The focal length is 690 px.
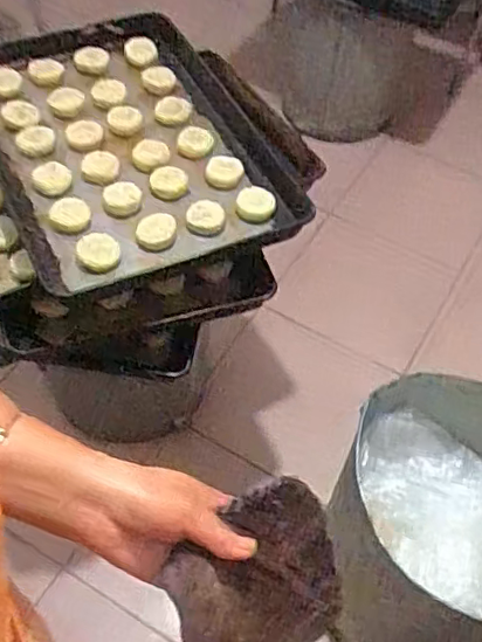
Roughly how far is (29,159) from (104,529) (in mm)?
782

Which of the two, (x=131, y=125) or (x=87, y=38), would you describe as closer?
(x=131, y=125)

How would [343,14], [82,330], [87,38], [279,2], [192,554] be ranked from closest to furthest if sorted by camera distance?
[192,554], [82,330], [87,38], [343,14], [279,2]

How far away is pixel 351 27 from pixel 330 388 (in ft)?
3.394

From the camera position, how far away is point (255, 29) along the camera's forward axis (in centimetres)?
254.4

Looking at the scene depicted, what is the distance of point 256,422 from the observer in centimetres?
159.9

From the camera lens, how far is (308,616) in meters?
0.510

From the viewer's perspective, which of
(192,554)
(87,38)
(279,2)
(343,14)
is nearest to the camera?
(192,554)

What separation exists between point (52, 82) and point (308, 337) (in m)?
0.936

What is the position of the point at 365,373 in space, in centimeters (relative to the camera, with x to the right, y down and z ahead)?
(32.0, 13.5, 176.4)

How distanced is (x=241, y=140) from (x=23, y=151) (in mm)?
360

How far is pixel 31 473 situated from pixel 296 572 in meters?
0.206

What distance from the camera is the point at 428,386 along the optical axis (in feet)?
3.974

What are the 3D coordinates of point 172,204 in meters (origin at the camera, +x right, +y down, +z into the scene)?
(-0.105, -0.179, 1.051)

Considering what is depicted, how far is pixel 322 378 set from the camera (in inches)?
70.73

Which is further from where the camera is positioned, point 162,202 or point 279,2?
point 279,2

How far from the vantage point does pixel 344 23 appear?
192.2cm

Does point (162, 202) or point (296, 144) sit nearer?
point (162, 202)

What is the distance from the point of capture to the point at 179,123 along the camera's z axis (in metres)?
1.156

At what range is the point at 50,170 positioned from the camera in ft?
3.508

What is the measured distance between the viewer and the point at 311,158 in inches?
46.17

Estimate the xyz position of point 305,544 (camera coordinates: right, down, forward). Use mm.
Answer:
(49, 168, 512)

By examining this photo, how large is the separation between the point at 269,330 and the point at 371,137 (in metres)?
0.853
